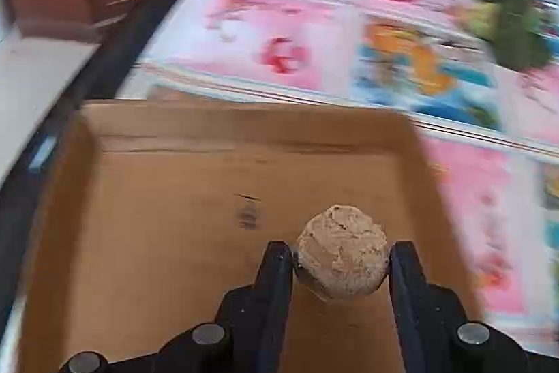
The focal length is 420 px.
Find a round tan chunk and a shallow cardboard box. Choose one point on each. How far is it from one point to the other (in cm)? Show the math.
Round tan chunk: pixel (343, 259), depth ≈ 11.4 cm
Shallow cardboard box: pixel (180, 189), depth ≈ 23.1 cm
Offset across the image ≈ 9.5 cm
Depth offset = 23.1 − 11.4 = 11.7 cm
Total distance = √(offset across the image² + depth offset²) = √(9.5² + 11.7²) = 15.1 cm
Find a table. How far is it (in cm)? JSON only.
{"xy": [275, 39], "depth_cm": 34.5}
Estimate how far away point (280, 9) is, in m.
0.38
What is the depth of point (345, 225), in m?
0.12
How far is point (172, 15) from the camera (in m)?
0.33
